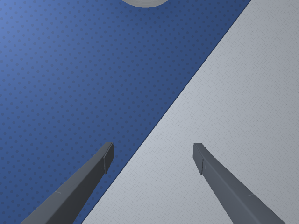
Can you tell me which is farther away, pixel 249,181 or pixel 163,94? Pixel 249,181.
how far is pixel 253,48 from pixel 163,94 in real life Around 1.40 m.
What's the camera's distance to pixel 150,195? Around 1.23 m.
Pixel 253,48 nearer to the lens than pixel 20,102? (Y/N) N.
